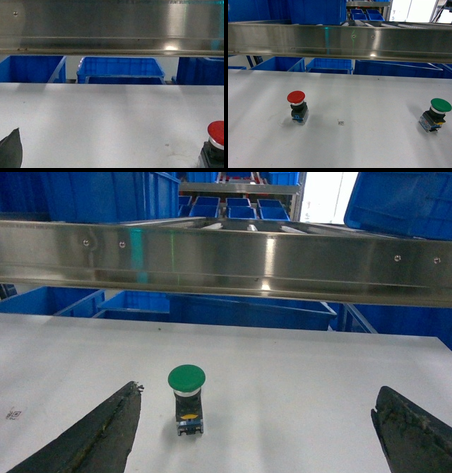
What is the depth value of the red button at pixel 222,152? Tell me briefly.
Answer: 29.7 cm, roughly.
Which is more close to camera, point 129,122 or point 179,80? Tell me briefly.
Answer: That would be point 129,122.
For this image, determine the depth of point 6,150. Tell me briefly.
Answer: 8.7 cm from the camera.
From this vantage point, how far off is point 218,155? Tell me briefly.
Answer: It's roughly 30.3 cm from the lens.
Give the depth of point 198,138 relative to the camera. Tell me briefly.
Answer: 39.7 cm.
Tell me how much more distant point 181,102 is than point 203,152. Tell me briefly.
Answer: 15.7 cm.
